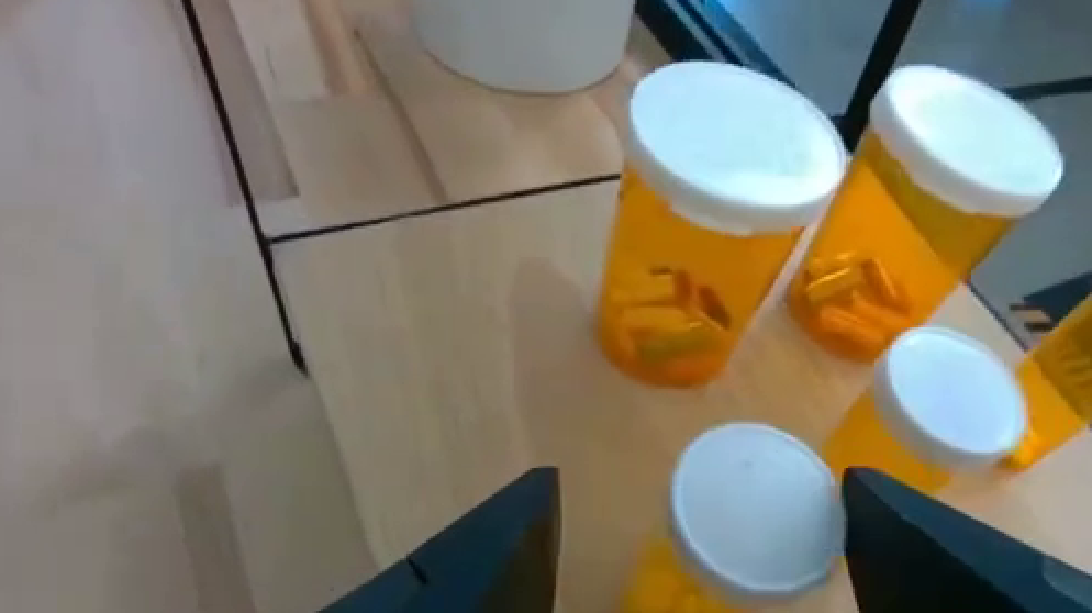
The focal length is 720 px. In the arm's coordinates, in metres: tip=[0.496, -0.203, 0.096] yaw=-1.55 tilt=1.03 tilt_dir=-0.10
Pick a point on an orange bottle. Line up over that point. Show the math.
Orange bottle: at (719, 541)
Where the gripper would land: (722, 517)
Gap right in the image ≈ -0.004 m
Gap up in the image ≈ -0.009 m
Image right, in the arm's axes = (cos(yaw), sin(yaw)) = (cos(-1.55), sin(-1.55)) = (0.021, -1.000)
Image up, in the arm's axes = (-sin(yaw), cos(yaw)) = (1.000, 0.021)
Move = gap right × image right + gap up × image up = -0.004 × (0.021, -1.000) + (-0.009) × (1.000, 0.021) = (-0.009, 0.004) m
New position = tip + move = (0.496, -0.203) + (-0.009, 0.004) = (0.487, -0.199) m
Distance to move = √((-0.009)² + 0.004²) = 0.010 m
Lined up before the move (within 0.02 m)? 0.010 < 0.02, so yes
